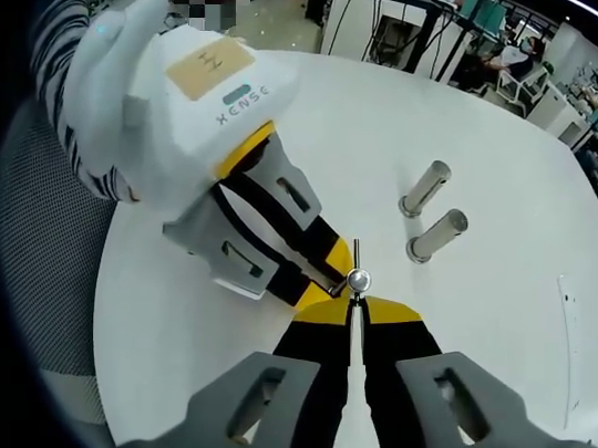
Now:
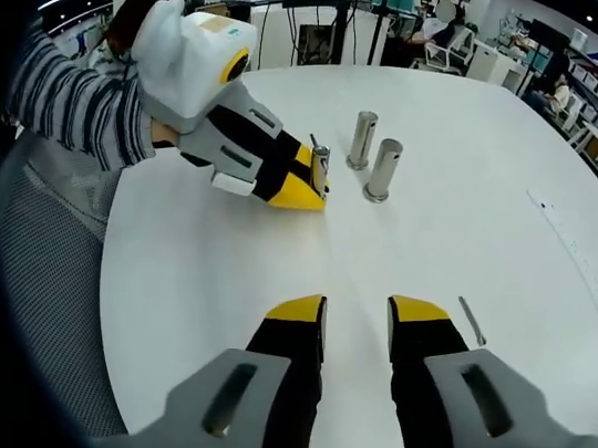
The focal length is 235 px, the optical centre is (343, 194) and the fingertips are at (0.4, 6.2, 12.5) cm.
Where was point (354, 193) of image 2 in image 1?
[399, 244]
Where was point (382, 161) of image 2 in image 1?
[440, 227]
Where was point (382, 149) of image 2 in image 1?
[446, 219]
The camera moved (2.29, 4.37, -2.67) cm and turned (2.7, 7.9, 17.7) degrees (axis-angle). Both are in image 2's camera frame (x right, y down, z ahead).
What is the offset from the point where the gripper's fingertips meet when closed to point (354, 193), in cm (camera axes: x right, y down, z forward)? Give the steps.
In image 1: (399, 244)
Lens distortion: small
Without the rotation = (399, 244) rotated by (-2.7, -7.9, -17.7) degrees = (380, 240)
Disparity in y = 240 − 193 = 47 px
Pixels from centre = 240 − 194 = 46 px
Depth = (focal length × move down − pixels from centre × move ahead) / disparity = (235 × 4.37 − 46 × (-2.67)) / 47 = (1026.95 − (-122.82)) / 47 = 1149.77 / 47 = 24.5 cm
Right of the camera = (x − centre x) × depth / focal length = (354 − 343) × 24.5 / 235 = 1.1 cm
Down from the camera = (y − centre y) × depth / focal length = (193 − 194) × 24.5 / 235 = -0.1 cm
From the fingertips = (right, down, depth) − fingertips = (1.1, -0.1, 24.5) − (0.4, 6.2, 12.5) = (0.7, -6.3, 12.0) cm
Is that point where the fingertips would close? no
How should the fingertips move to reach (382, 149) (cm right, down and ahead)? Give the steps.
In image 1: (446, 219)
Lens distortion: small
Without the rotation = (446, 219) rotated by (-2.7, -7.9, -17.7) degrees = (414, 202)
Disparity in y = 202 − 149 = 53 px
Pixels from centre = 202 − 194 = 8 px
Depth = (focal length × move down − pixels from centre × move ahead) / disparity = (235 × 4.37 − 8 × (-2.67)) / 53 = (1026.95 − (-21.36)) / 53 = 1048.31 / 53 = 19.8 cm
Right of the camera = (x − centre x) × depth / focal length = (382 − 343) × 19.8 / 235 = 3.3 cm
Down from the camera = (y − centre y) × depth / focal length = (149 − 194) × 19.8 / 235 = -3.8 cm
From the fingertips = (right, down, depth) − fingertips = (3.3, -3.8, 19.8) − (0.4, 6.2, 12.5) = (2.9, -10.0, 7.3) cm
Is that point where the fingertips would close? no
